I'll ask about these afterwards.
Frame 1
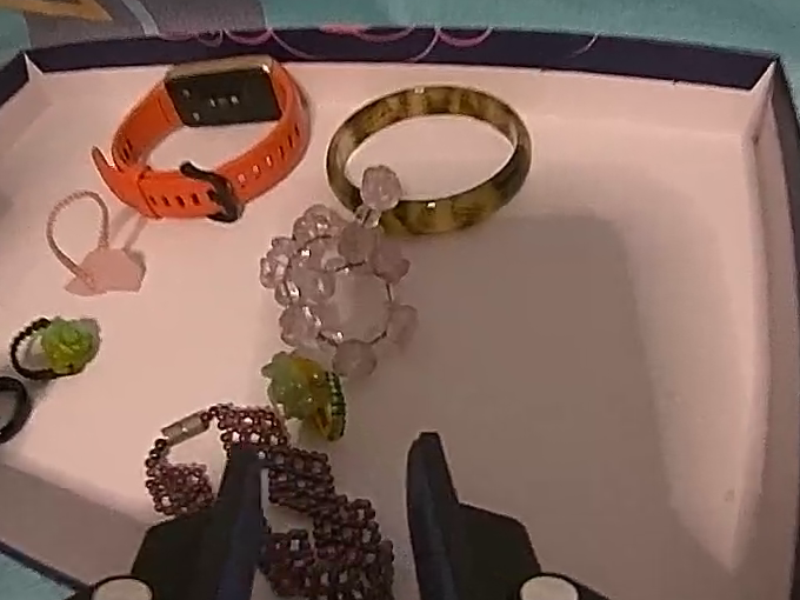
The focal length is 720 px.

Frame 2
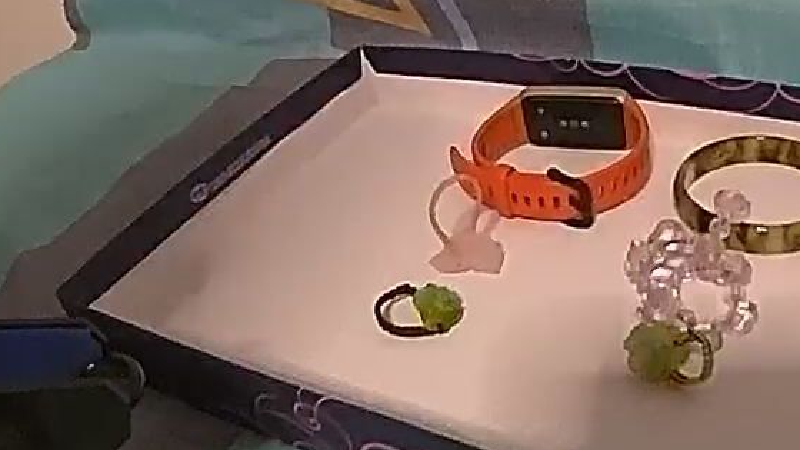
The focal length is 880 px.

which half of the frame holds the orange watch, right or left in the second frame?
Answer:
Right.
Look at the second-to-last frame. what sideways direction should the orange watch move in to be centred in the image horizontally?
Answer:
Right.
